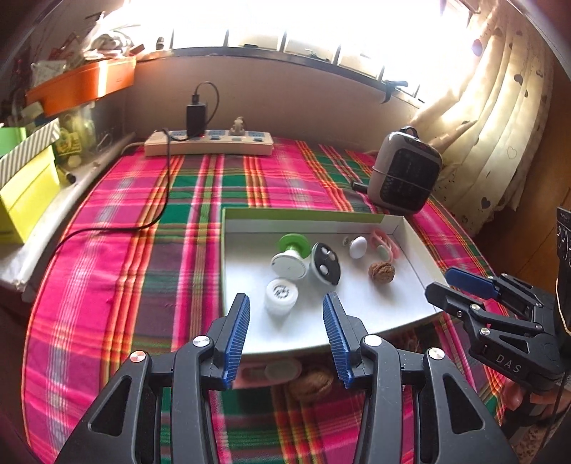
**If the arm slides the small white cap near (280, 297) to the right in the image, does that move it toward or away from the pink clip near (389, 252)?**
toward

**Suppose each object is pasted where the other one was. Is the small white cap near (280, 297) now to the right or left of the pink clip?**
right

